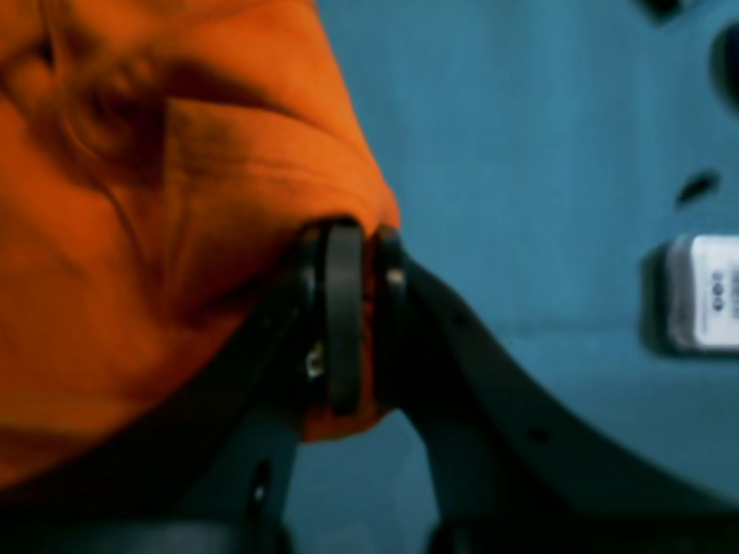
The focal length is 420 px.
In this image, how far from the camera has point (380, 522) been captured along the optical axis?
0.604 feet

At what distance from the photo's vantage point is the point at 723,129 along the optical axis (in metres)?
0.193

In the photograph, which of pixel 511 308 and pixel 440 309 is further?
pixel 511 308

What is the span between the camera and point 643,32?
194mm

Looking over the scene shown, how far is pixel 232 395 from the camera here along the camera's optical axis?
6.4 centimetres

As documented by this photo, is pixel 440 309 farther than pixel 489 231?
No

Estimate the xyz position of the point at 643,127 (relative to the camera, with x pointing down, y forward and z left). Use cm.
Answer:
(-6.8, 19.2, -12.4)

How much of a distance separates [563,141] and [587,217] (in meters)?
0.036

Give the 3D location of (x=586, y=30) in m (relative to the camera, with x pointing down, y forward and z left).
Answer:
(-0.113, 0.193, -0.099)

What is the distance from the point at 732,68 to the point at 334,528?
0.274m

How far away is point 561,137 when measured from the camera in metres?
0.191

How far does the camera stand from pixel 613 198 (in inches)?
7.50

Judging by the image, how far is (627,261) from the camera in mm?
190

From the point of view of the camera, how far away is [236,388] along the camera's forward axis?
65 mm

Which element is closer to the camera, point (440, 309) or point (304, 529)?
point (440, 309)

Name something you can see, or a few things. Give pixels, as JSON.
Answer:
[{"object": "t-shirt", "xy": [61, 231]}]

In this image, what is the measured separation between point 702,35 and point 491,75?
0.329ft

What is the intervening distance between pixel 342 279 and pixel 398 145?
0.373ft
